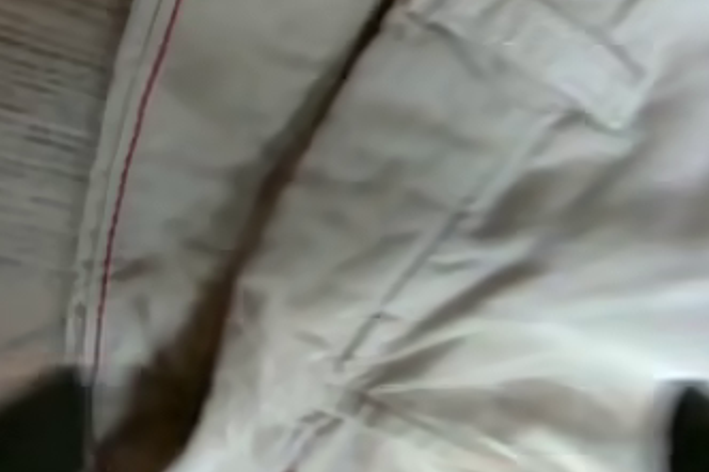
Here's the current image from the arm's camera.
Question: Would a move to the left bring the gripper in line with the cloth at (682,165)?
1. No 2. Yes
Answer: 1

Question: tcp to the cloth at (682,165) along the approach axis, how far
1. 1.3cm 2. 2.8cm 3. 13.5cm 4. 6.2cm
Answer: 4

